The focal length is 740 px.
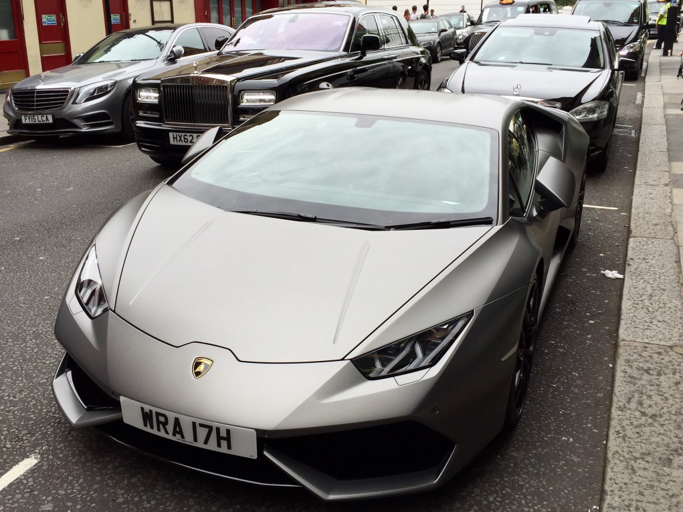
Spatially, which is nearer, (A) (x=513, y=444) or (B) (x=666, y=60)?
(A) (x=513, y=444)

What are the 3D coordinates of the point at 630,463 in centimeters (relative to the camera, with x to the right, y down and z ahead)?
(115, 83, 301)

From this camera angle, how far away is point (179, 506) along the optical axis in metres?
2.66

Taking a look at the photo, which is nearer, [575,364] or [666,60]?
[575,364]

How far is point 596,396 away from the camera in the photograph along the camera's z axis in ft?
11.8

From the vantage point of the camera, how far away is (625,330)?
422 centimetres

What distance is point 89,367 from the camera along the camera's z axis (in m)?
2.65

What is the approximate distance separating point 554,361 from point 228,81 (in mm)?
4657

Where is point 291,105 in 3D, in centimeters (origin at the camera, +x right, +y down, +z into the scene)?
(-29, -87, 424)

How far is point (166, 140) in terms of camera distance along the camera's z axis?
768cm

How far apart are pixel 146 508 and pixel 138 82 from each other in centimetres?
611

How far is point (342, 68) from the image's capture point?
8.45 meters

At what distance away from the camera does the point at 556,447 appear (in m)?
3.15

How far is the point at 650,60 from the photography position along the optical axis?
23.7 m

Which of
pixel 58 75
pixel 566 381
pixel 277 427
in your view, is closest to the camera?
pixel 277 427

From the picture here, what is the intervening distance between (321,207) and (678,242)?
370cm

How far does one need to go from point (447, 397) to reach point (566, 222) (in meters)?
2.56

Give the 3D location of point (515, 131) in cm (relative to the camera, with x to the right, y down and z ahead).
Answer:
(93, -67, 399)

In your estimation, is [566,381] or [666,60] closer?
[566,381]

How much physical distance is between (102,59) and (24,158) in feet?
8.23

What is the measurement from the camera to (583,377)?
12.4 ft

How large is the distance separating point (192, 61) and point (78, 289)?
6782mm

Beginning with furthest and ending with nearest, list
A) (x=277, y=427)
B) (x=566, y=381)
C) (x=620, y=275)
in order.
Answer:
1. (x=620, y=275)
2. (x=566, y=381)
3. (x=277, y=427)
